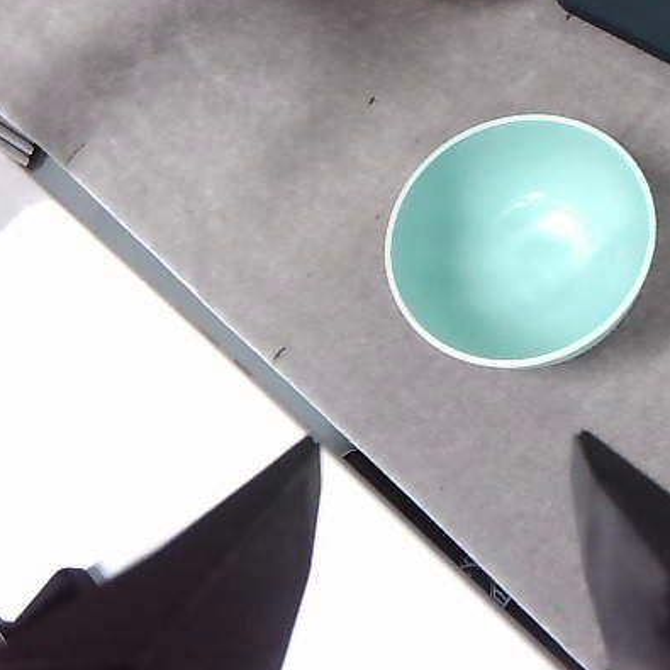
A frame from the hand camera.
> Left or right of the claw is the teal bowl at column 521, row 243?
right
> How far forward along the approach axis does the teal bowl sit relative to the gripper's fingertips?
10.2 inches
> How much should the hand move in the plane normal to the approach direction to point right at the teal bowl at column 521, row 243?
1.6 inches right, then 2.0 inches down
